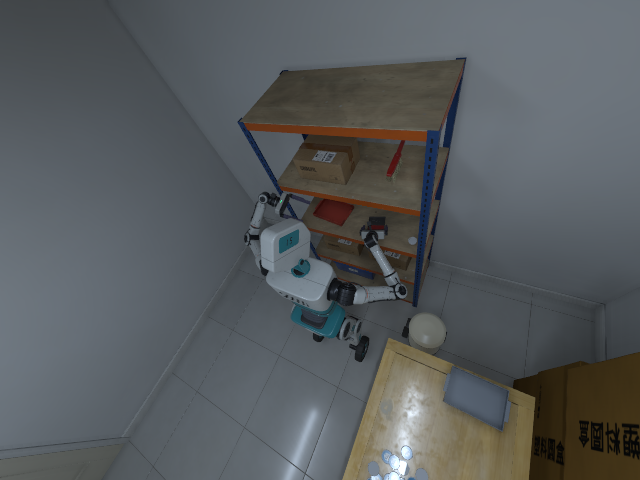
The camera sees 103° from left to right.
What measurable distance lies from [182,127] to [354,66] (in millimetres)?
1558

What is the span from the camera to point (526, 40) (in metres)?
0.892

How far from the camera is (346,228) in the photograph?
1.765m

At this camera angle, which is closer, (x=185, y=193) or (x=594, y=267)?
(x=594, y=267)

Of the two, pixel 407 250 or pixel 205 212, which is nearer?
pixel 407 250

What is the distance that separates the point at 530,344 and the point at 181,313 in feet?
9.846

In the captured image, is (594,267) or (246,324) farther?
(246,324)

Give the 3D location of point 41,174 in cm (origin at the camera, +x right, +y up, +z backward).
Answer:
(-159.2, 37.5, -145.7)

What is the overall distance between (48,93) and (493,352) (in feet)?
10.914

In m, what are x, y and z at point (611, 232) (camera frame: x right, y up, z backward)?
(1.553, 0.040, -1.358)

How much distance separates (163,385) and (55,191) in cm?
197.9

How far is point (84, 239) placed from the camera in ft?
5.577

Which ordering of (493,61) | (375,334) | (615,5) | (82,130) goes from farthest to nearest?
1. (375,334)
2. (82,130)
3. (493,61)
4. (615,5)

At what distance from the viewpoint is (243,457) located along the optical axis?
201.6 cm

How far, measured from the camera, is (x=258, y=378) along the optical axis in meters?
2.308

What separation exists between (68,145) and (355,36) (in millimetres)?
1741

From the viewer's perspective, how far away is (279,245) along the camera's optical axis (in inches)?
39.61

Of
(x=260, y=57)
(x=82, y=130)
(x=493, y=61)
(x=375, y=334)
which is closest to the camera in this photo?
(x=493, y=61)

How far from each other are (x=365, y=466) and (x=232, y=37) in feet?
7.506

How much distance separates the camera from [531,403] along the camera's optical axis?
1192 millimetres

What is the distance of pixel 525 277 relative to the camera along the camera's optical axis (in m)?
1.987

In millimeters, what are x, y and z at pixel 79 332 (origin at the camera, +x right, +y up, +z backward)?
(-1698, -653, -1800)

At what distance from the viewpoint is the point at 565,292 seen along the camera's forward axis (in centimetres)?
193.0
